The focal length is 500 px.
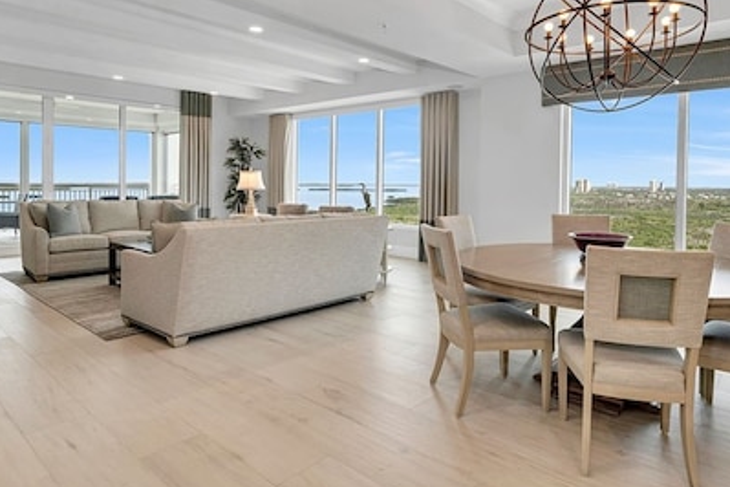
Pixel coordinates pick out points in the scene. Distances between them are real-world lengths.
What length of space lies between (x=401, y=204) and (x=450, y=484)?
6134 mm

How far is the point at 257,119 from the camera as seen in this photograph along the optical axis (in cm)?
965

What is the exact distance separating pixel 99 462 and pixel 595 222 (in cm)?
343

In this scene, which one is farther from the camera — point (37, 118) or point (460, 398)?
point (37, 118)

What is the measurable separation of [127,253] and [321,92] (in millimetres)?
4826

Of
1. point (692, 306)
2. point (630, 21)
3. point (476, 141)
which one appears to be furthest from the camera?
point (476, 141)

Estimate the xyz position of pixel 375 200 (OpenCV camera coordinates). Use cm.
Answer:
(18, -72, 815)

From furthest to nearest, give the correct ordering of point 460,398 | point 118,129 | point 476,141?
1. point 118,129
2. point 476,141
3. point 460,398

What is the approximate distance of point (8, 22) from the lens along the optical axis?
4.96 meters

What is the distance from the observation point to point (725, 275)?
2.43 metres

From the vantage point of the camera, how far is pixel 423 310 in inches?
179

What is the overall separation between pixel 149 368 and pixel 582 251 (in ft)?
8.89

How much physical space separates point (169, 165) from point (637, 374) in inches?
341

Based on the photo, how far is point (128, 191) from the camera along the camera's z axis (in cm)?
858

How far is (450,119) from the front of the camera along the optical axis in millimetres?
6866

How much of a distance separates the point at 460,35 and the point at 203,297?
3057 mm

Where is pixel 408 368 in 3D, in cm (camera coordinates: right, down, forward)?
(27, 77, 314)

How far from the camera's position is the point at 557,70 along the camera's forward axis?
5104mm

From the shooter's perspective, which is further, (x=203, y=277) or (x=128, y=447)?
(x=203, y=277)

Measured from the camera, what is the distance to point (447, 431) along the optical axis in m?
2.37

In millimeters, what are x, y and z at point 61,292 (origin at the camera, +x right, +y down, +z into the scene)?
(-2996, 465, 5004)

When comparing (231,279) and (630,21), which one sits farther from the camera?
(630,21)

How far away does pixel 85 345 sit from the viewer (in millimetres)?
3483
